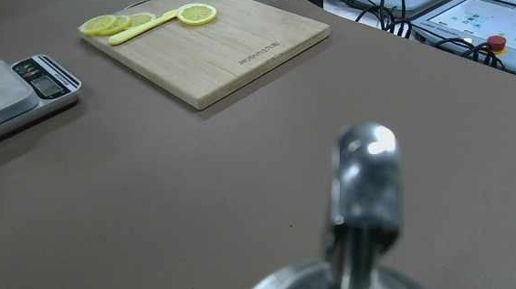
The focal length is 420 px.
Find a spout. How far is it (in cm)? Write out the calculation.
Position in the image: (364, 223)
Endpoints: (331, 226), (398, 231)
Size in the image = sqrt((398 - 331)**2 + (231 - 226)**2) = 67 px
Physical size ~ 1.9 cm
Depth = focal length * physical size / size in the image = 420 * 1.9 / 67 = 11.9 cm
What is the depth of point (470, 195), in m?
0.373
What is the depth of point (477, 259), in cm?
32.6
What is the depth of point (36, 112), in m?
0.497
